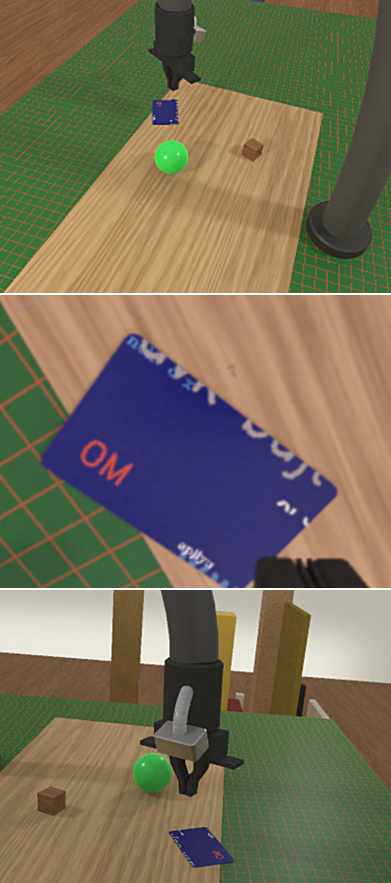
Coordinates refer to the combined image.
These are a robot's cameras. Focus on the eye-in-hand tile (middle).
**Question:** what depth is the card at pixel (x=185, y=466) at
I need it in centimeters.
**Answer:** The depth of the card at pixel (x=185, y=466) is 15.3 cm.

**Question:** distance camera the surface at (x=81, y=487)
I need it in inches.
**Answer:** The range from the camera to the surface at (x=81, y=487) is 6.1 in.

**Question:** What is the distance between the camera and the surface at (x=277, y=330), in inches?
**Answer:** In this image, the depth of the surface at (x=277, y=330) is roughly 5.5 in.

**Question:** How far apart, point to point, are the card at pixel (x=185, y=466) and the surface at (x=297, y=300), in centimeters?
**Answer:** Between the card at pixel (x=185, y=466) and the surface at (x=297, y=300), the distance is 6.0 cm.

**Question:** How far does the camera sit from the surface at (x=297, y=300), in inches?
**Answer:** The estimated depth of the surface at (x=297, y=300) from the camera is 5.4 in.

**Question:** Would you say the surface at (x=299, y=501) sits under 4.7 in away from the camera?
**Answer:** No

